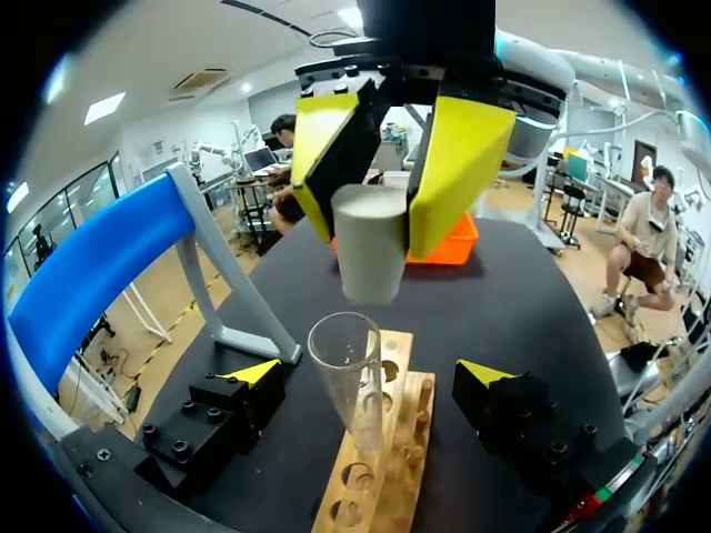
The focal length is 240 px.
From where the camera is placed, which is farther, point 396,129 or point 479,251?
point 396,129

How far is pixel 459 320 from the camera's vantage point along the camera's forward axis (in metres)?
0.328

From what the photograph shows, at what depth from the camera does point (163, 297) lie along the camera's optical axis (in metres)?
1.772

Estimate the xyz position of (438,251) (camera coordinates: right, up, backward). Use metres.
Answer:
(0.132, 0.048, -0.418)

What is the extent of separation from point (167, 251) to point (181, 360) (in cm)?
377.8

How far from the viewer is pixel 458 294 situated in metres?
0.371

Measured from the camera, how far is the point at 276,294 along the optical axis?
1.356 ft

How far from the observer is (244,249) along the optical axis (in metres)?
2.316

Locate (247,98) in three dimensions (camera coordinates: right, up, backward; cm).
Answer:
(-306.9, 462.5, -415.2)

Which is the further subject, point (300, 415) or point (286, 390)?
point (286, 390)

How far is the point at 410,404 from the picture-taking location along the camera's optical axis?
0.725ft

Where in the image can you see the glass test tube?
(347,379)

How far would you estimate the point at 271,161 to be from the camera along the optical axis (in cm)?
198.7

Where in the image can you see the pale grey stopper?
(370, 250)

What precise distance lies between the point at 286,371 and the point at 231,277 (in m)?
0.145

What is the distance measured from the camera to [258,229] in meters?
2.353

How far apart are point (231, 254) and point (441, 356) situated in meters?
0.276

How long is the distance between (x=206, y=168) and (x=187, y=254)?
5.356 meters

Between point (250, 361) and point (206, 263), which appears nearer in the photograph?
point (250, 361)
